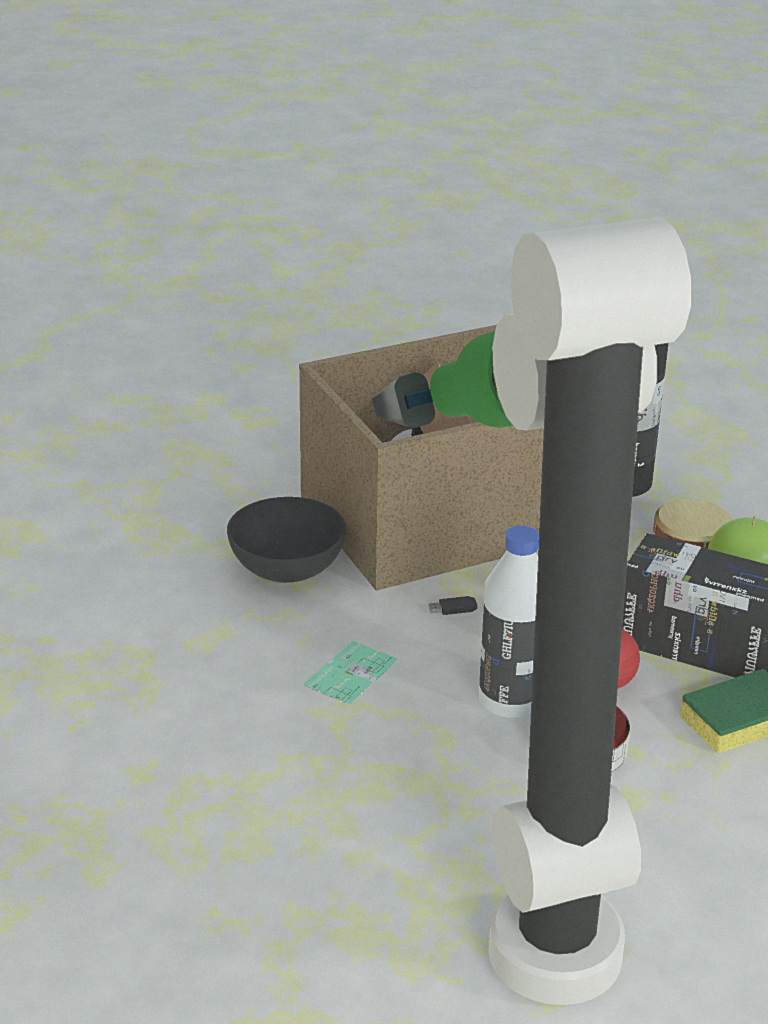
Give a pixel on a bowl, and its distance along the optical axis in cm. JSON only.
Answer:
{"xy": [286, 537], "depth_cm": 182.8}

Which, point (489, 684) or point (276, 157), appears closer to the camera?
point (489, 684)

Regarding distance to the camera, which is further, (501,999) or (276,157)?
(276,157)

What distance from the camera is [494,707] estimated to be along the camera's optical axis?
1593mm

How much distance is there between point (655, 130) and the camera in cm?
297.1

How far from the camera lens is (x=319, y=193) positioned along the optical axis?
2698 mm

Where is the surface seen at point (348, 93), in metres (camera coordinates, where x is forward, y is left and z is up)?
(3.115, 0.065, 0.767)

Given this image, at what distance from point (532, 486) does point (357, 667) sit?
0.946ft

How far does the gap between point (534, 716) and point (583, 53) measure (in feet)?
7.851

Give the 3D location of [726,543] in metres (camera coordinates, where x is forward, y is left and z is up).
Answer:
(1.733, -0.349, -0.032)

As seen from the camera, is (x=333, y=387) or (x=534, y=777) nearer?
(x=534, y=777)

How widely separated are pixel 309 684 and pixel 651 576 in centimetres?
34.5

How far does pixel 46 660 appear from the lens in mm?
1656

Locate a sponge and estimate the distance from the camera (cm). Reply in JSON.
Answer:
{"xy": [729, 711], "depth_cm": 156.2}

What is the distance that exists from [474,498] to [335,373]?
0.708 ft

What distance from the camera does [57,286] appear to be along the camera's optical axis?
2387mm

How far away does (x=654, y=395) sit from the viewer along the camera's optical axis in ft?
6.133

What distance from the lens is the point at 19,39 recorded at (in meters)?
3.363

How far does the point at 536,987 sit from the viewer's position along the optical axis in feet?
4.231
